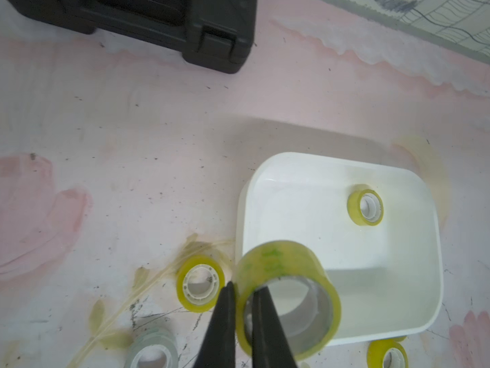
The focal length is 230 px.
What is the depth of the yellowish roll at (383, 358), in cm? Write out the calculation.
Real size ≈ 5.0 cm
Opposite edges: (367, 358), (407, 358)
Size in the image = 407 - 367 = 40 px
Depth = focal length × real size / size in the image = 230 × 5.0 / 40 = 28.8 cm
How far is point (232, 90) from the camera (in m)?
0.287
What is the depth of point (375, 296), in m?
0.302
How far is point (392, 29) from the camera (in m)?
0.401
